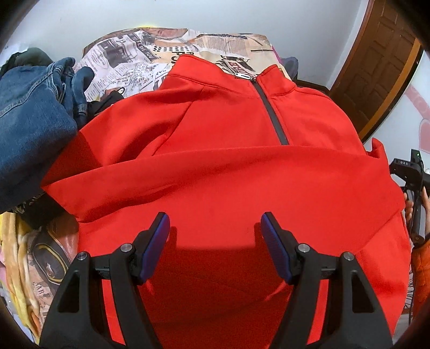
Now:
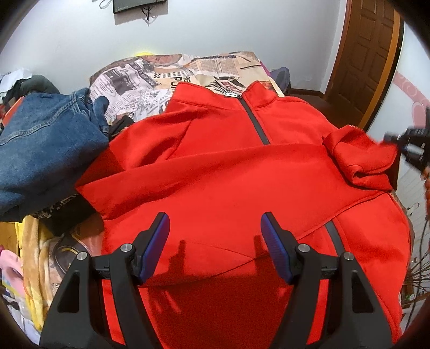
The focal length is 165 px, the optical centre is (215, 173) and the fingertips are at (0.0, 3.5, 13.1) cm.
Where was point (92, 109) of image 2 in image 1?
[70, 83]
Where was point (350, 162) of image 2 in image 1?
[370, 175]
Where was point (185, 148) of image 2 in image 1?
[182, 138]
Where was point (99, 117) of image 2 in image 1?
[77, 93]
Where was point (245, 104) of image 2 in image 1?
[260, 89]
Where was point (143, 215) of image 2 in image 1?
[126, 221]
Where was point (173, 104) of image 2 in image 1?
[171, 79]
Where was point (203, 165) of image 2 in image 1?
[205, 165]
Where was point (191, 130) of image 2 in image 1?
[191, 114]
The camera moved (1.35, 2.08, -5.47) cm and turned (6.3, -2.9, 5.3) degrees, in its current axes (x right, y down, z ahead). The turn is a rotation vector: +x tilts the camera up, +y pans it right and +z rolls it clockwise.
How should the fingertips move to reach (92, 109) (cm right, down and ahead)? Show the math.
Match in image 1: (70, 83)
Lens distortion: too large to triangulate
Depth: about 19.5 cm
Right of the camera: about -19.6 cm
Down from the camera: about -10.2 cm
Offset = (right, down, depth) - fingertips = (-19.6, -10.2, 19.5) - (0.0, 3.5, 13.1) = (-19.6, -13.7, 6.4) cm
Would the fingertips close on that exact spot? no
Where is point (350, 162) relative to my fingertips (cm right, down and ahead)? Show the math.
Match in image 1: (370, 175)
Lens distortion: too large to triangulate
Depth: about 18.2 cm
Right of the camera: about 19.8 cm
Down from the camera: about -1.7 cm
Offset = (right, down, depth) - fingertips = (19.8, -1.7, 18.2) - (0.0, 3.5, 13.1) = (19.8, -5.2, 5.1) cm
Would the fingertips close on that exact spot? no
